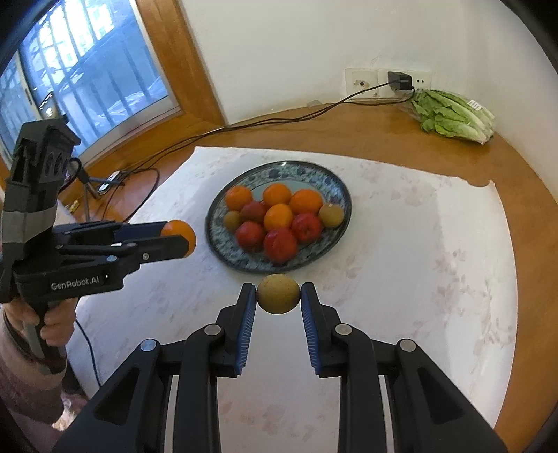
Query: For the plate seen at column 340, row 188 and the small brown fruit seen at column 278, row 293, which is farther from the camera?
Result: The plate is more distant.
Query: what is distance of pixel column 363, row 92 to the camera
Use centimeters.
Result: It's 43.9 cm away.
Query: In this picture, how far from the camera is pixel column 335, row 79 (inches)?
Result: 16.7 in.
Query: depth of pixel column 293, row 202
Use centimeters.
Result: Pixel column 293, row 202 sits about 22.8 cm away.
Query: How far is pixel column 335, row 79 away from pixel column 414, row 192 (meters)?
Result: Approximately 0.386 m.
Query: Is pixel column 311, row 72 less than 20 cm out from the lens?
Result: no
